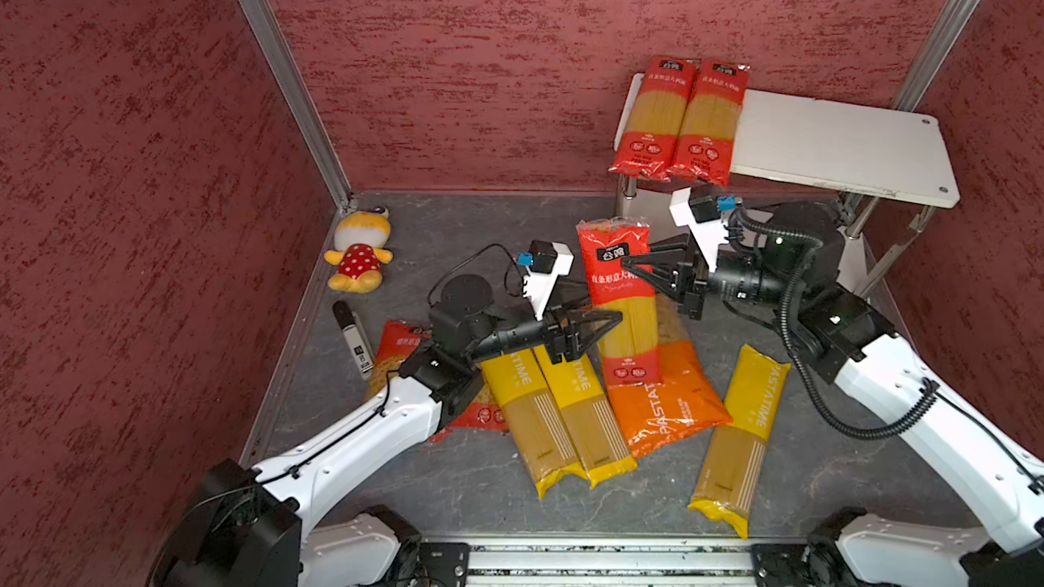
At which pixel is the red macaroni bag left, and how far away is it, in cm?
(479, 410), 87.2 cm
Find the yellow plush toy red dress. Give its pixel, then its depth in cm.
(360, 253), 104.4 cm
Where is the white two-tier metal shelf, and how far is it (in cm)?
(851, 152), 132.7 cm
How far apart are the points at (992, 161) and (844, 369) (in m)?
0.608
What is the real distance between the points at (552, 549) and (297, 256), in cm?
74.8
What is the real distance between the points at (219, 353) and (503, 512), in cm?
51.6
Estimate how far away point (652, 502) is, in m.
0.821
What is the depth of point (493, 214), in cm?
121.0
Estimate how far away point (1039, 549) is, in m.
0.388
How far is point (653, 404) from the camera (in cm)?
88.3
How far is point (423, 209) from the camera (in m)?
1.209
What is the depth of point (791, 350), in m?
0.524
